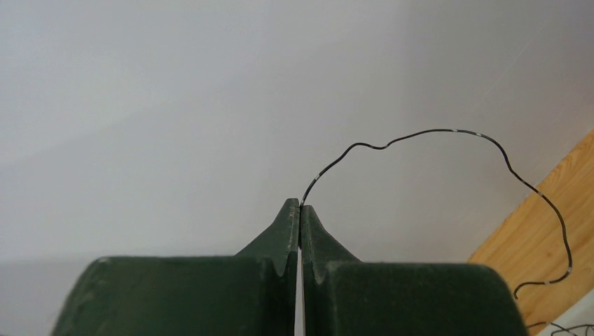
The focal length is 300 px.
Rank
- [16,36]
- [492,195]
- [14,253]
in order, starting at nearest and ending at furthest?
[16,36]
[14,253]
[492,195]

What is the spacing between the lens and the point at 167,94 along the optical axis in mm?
376

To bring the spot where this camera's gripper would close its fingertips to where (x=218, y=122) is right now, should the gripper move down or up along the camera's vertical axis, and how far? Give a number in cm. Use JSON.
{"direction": "up", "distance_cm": 8.2}

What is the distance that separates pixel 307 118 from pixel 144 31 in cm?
22.3

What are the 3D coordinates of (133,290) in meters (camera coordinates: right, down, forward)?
(-0.018, 0.013, 0.032)

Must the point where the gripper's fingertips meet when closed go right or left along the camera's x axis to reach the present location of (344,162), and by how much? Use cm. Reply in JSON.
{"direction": "right", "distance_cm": 6.5}

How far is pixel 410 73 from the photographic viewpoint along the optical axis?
0.427m

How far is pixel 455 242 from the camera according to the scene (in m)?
0.581

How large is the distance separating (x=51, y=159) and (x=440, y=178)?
0.571 m

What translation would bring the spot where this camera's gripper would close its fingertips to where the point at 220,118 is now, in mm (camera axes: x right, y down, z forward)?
(-106, -88, 249)

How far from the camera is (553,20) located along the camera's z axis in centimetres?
44.2

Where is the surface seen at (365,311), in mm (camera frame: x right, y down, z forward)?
(7, 15, 31)

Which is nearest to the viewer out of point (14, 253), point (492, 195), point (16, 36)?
point (16, 36)

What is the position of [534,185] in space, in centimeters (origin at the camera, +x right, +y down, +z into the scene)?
(43.8, 2.6, 56.5)

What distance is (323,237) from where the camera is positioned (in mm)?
99

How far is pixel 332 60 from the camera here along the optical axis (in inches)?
15.65

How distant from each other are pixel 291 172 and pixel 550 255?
17.84 inches

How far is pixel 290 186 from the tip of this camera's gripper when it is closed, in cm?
30.9

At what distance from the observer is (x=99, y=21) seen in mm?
333

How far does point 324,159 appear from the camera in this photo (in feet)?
1.482

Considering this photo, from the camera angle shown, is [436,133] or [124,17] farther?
[436,133]

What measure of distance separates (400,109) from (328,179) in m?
0.149

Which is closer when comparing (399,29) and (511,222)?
(399,29)

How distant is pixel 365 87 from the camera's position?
16.60 inches

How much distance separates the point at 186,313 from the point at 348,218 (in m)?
0.484

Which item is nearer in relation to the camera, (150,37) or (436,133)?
(150,37)

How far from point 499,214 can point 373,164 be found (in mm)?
304
